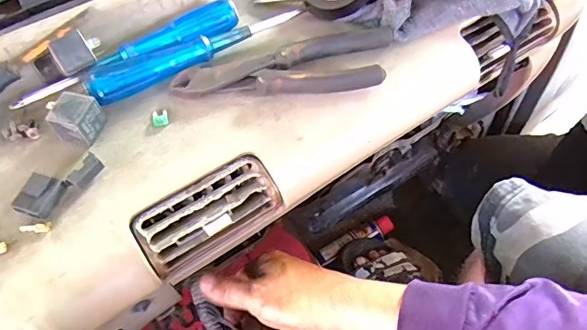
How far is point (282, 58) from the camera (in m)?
0.366
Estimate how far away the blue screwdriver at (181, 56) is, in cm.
39.4
